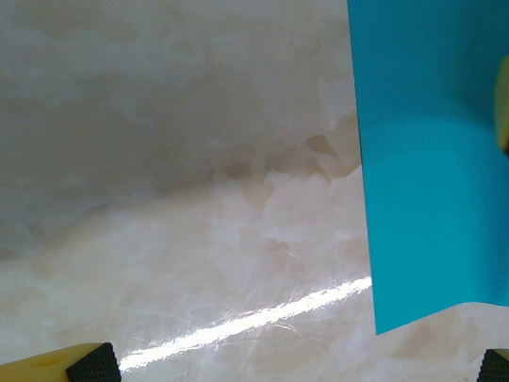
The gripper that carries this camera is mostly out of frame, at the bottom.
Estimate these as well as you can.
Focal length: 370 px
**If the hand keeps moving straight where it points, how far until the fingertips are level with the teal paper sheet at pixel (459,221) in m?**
0.112 m

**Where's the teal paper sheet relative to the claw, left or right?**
right

